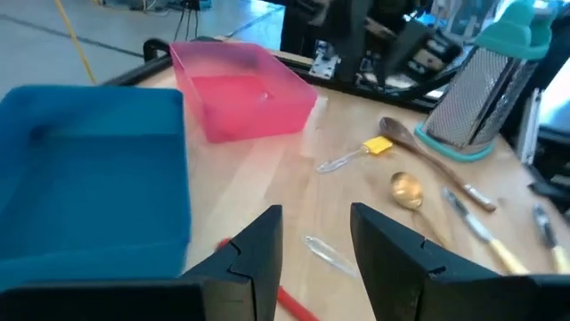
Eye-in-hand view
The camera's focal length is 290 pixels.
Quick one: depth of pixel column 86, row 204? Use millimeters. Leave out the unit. 298
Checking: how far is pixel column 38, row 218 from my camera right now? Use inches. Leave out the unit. 10.8
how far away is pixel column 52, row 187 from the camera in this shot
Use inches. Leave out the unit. 12.1
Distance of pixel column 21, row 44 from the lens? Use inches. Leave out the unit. 97.8
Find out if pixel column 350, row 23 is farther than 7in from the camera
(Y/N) Y
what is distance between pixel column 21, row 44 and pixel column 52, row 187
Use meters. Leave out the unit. 3.175
